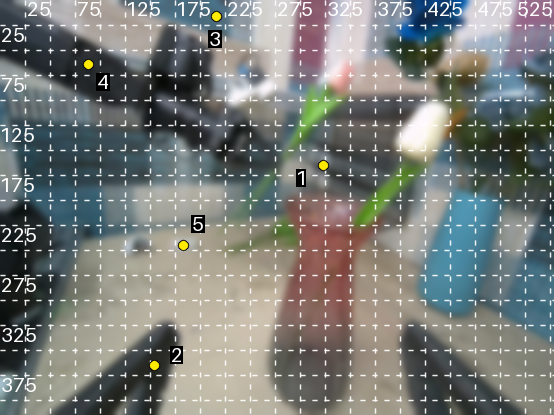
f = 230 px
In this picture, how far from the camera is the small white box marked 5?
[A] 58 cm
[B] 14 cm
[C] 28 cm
[A] 58 cm
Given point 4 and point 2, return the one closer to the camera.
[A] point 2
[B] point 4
[A] point 2
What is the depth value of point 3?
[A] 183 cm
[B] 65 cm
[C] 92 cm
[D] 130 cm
[B] 65 cm
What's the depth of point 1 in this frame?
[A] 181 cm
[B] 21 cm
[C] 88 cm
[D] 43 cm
[C] 88 cm
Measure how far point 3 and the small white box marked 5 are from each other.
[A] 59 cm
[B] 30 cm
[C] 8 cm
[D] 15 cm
[A] 59 cm
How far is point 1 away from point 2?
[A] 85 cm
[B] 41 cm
[A] 85 cm
